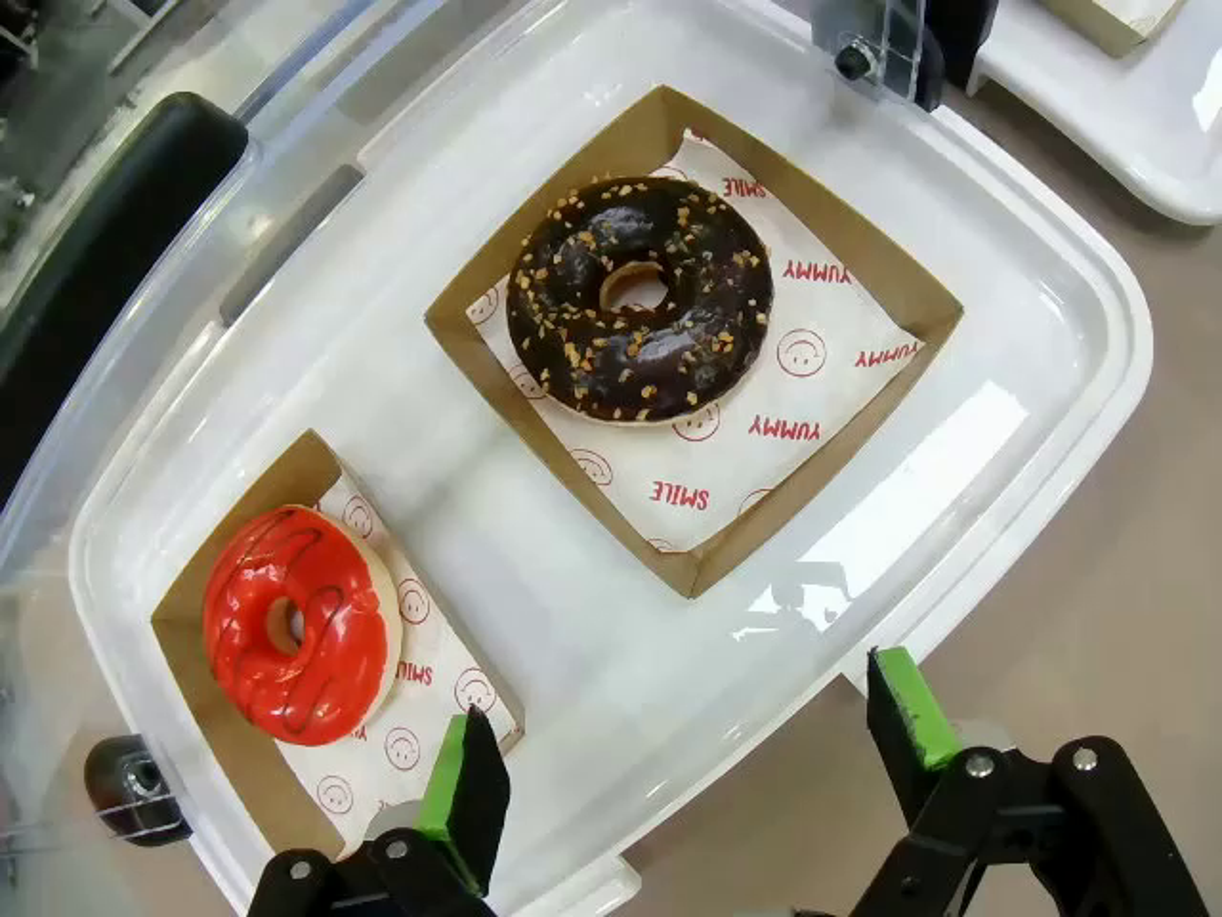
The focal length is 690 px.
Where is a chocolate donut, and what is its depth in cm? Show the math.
Position in the image: (631, 363)
Opposite edges: (508, 299), (772, 299)
Size in pixels = 772 - 508 = 264 px
Actual size ~ 9.0 cm
Distance from the camera = focal length * actual size / size in pixels = 690 * 9.0 / 264 = 23.5 cm
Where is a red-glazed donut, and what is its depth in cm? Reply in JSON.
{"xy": [312, 696], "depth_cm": 23.6}
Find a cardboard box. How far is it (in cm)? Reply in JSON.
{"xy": [642, 138], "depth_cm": 24.4}
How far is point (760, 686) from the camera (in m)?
0.221
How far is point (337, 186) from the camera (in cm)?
28.7
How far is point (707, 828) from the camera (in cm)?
23.1
